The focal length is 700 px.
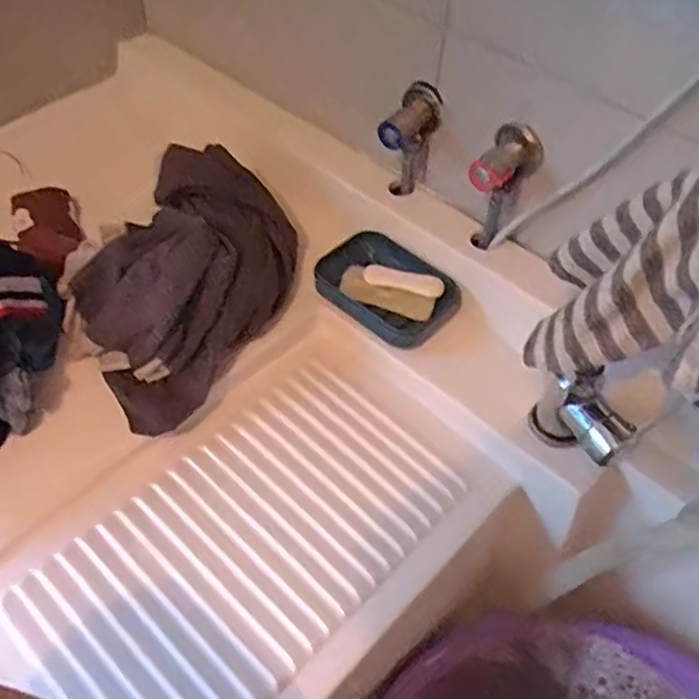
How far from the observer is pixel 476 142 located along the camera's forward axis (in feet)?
2.208

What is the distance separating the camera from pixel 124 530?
53.4 centimetres

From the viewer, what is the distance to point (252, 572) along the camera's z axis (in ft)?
1.912

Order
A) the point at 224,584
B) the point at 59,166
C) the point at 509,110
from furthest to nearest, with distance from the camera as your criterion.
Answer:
the point at 59,166, the point at 509,110, the point at 224,584

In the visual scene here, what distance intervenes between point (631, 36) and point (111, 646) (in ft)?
2.112

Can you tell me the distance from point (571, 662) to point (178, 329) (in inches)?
17.16

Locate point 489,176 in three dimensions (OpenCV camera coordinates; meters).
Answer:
(0.114, -0.141, 0.571)

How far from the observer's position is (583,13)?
604 mm

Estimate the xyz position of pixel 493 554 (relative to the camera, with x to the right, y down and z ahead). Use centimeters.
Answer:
(12.5, 17.9, 61.2)

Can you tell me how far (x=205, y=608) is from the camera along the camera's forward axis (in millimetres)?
560

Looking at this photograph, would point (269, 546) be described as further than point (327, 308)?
No

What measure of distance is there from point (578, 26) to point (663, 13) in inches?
2.71

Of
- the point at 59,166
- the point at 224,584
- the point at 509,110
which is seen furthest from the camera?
the point at 59,166

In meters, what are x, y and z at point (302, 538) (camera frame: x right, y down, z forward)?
(-0.040, 0.160, 0.597)

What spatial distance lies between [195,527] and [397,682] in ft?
0.669

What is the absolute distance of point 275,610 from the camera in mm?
579

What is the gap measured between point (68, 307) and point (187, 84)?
39.7 centimetres

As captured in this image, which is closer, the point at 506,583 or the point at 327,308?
the point at 506,583

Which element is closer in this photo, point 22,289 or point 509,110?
point 22,289

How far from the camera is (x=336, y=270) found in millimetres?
696

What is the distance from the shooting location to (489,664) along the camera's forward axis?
0.585 meters

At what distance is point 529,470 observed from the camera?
23.99 inches

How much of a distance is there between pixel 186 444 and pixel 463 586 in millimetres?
269
